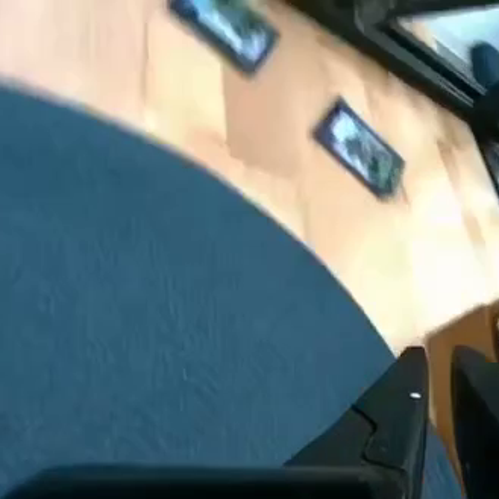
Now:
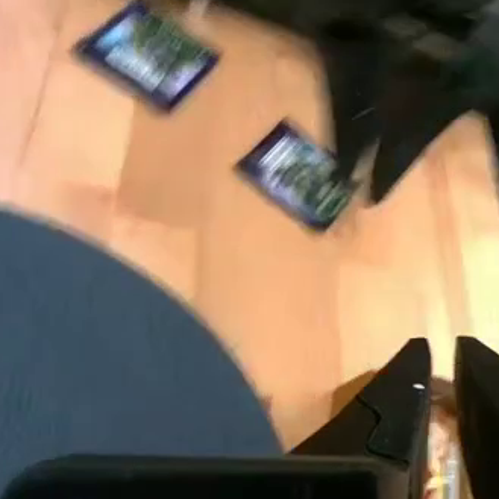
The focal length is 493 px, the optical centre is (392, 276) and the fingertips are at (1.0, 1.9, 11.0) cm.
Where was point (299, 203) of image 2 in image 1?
[365, 172]
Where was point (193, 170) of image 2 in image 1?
[280, 130]
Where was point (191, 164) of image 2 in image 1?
[278, 124]
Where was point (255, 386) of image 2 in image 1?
[370, 318]
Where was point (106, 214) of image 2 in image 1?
[224, 156]
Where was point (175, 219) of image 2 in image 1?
[276, 169]
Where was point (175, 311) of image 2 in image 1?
[297, 251]
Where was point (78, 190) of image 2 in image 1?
[197, 132]
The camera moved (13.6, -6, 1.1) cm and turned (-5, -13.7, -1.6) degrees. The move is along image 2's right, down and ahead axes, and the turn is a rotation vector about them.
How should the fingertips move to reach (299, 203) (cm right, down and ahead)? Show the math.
Match in image 1: (365, 172)
Lens distortion: small
Corrected for the turn = (365, 172) rotated by (5, 13.7, 1.6) degrees = (488, 125)
Parallax in x = 488 - 299 = 189 px
Pixels from centre = 488 - 392 = 96 px
Depth = (focal length * move right - pixels from centre * move ahead) / parallax = (493 * 13.6 - 96 * 1.1) / 189 = (6704.8 - 105.6) / 189 = 6599.2 / 189 = 34.9 cm
Right of the camera = (x - centre x) * depth / focal length = (299 - 392) * 34.9 / 493 = -6.6 cm
Down from the camera = (y - centre y) * depth / focal length = (203 - 276) * 34.9 / 493 = -5.2 cm
Offset = (right, down, depth) - fingertips = (-6.6, -5.2, 34.9) - (1.0, 1.9, 11.0) = (-7.6, -7.1, 23.9) cm
If I closed now, would that point be between the fingertips? no
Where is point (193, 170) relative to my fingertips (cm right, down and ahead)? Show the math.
Match in image 1: (280, 130)
Lens distortion: small
Corrected for the turn = (280, 130) rotated by (5, 13.7, 1.6) degrees = (403, 84)
Parallax in x = 403 - 193 = 210 px
Pixels from centre = 403 - 392 = 11 px
Depth = (focal length * move right - pixels from centre * move ahead) / parallax = (493 * 13.6 - 11 * 1.1) / 210 = (6704.8 - 12.1) / 210 = 6692.7 / 210 = 31.9 cm
Right of the camera = (x - centre x) * depth / focal length = (193 - 392) * 31.9 / 493 = -12.9 cm
Down from the camera = (y - centre y) * depth / focal length = (170 - 276) * 31.9 / 493 = -6.9 cm
Offset = (right, down, depth) - fingertips = (-12.9, -6.9, 31.9) - (1.0, 1.9, 11.0) = (-13.9, -8.8, 20.9) cm
If I closed now, would that point be between the fingertips? no
